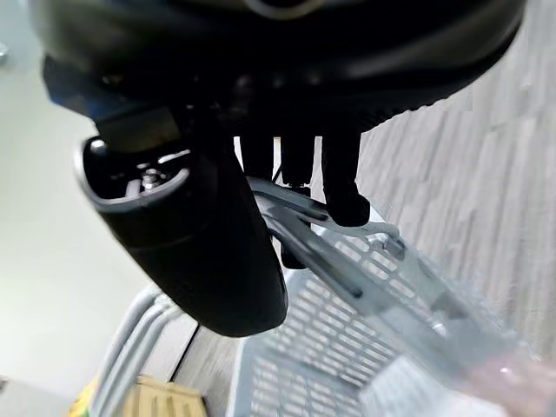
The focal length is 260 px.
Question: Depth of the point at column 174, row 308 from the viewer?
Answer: Maybe 0.131 m.

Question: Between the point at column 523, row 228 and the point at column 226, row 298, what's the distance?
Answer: My estimate is 0.862 m.

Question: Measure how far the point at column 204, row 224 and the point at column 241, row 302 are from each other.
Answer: Close to 0.032 m.

